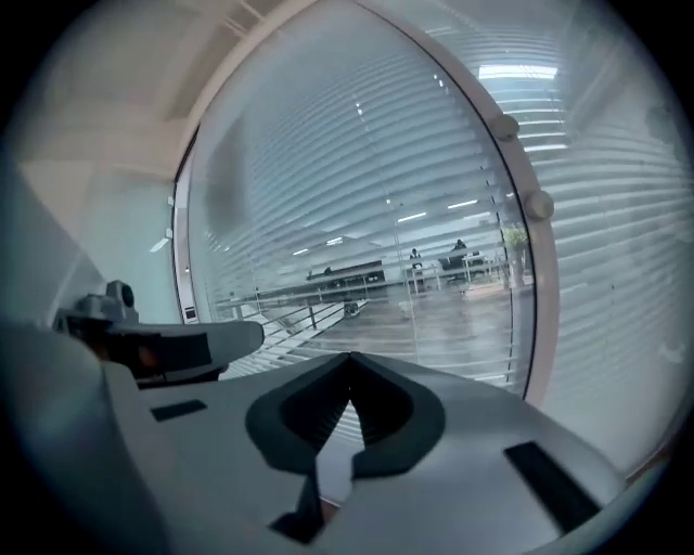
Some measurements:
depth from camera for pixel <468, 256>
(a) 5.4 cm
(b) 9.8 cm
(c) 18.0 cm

(c)

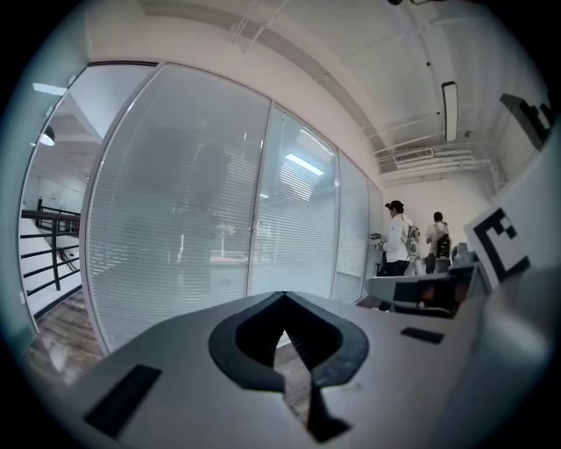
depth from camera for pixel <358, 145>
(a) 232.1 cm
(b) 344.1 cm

(a)

